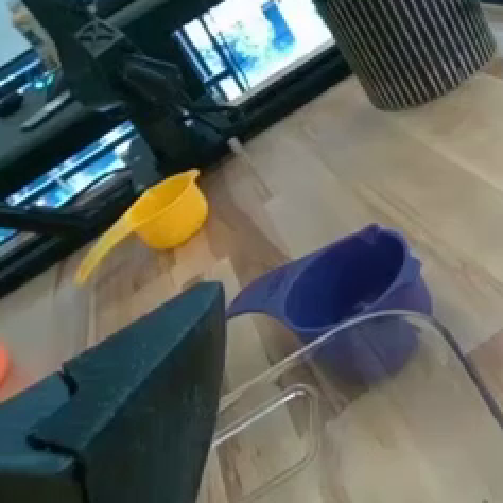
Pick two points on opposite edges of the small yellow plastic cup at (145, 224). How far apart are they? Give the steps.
Actual size: about 11.7 cm
Edges: (86, 255), (205, 195)
Size in pixels = sqrt((205 - 86)^2 + (255 - 195)^2) = 133 px
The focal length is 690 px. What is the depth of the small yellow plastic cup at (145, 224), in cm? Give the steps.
Depth = focal length * actual size / size in pixels = 690 * 11.7 / 133 = 60.7 cm
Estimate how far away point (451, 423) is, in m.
0.309
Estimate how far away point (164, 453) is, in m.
0.077
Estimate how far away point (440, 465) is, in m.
0.293
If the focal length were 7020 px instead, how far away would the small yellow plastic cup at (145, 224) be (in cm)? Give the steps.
Depth = focal length * actual size / size in pixels = 7020 * 11.7 / 133 = 617.5 cm
